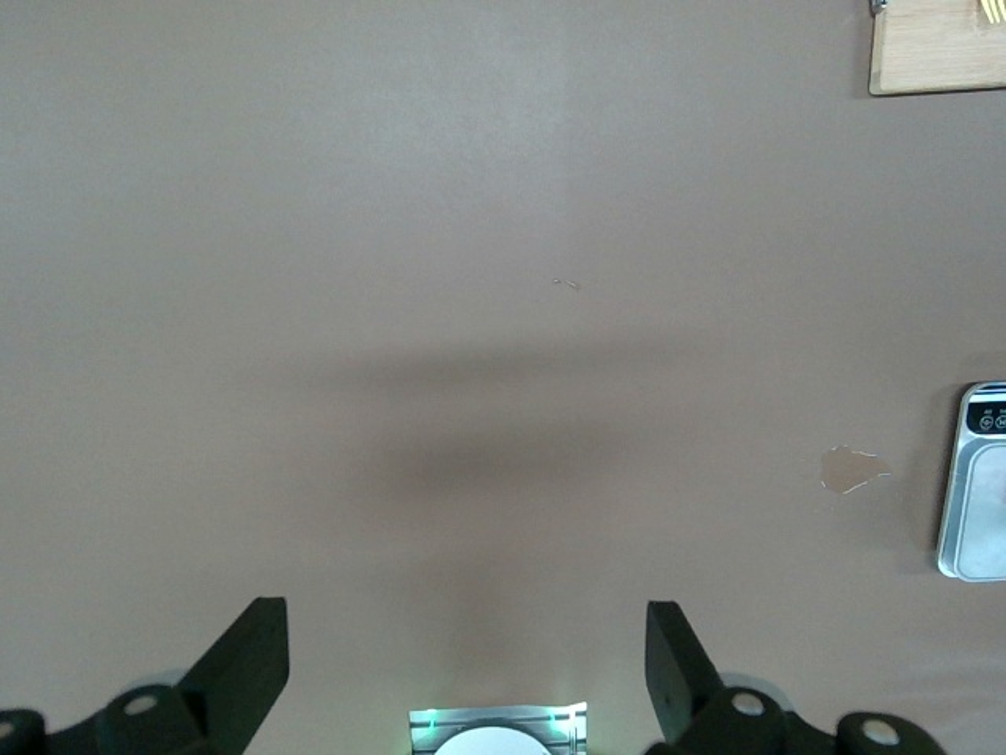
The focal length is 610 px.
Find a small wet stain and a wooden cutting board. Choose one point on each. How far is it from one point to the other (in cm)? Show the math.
Small wet stain: at (846, 471), depth ≈ 59.4 cm
Wooden cutting board: at (934, 46), depth ≈ 49.0 cm
Offset across the image ≈ 35.9 cm
Depth offset = 59.4 - 49.0 = 10.4 cm
Distance = √(offset across the image² + depth offset²) = √(35.9² + 10.4²) = 37.4 cm
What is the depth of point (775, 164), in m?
0.517
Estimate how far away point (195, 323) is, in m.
0.546
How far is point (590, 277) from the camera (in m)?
0.541
